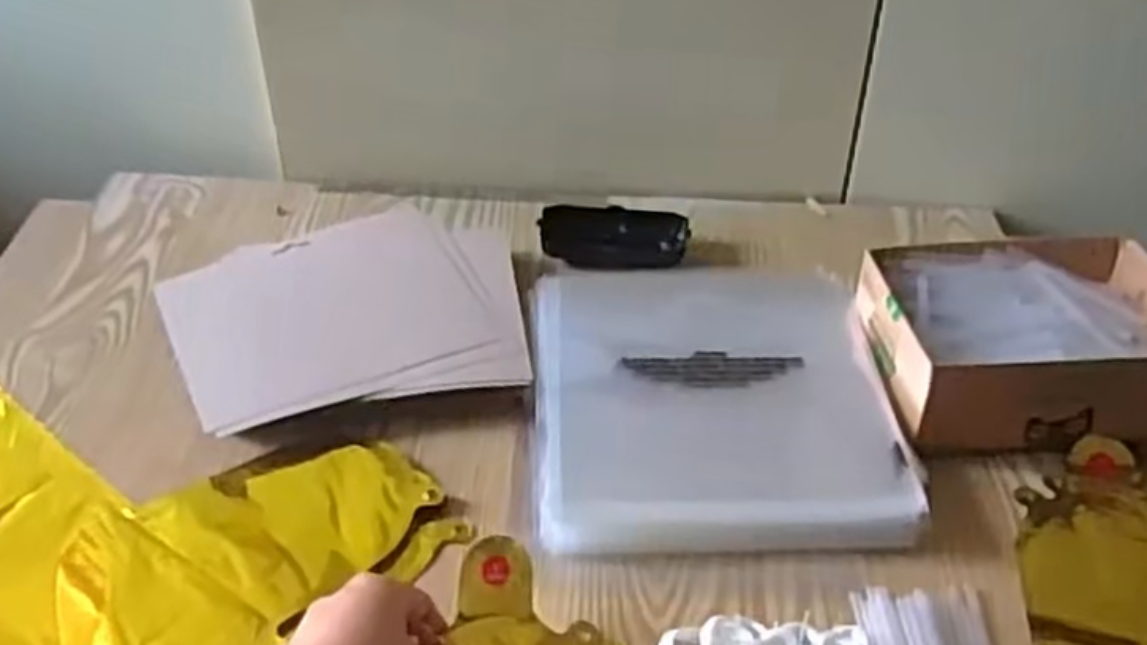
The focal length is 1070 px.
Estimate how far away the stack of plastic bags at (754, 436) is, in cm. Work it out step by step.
Edge pixels: (532, 481), (921, 481)
Actual span ≈ 24.2 cm
Span in pixels = 921 − 532 = 389 px
Depth = focal length × actual span / span in pixels = 1070 × 24.2 / 389 = 66.6 cm
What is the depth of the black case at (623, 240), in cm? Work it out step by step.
Edge pixels: (539, 233), (691, 236)
Actual span ≈ 11.3 cm
Span in pixels = √((691 − 539)² + (236 − 233)²) = 152 px
Depth = focal length × actual span / span in pixels = 1070 × 11.3 / 152 = 79.5 cm
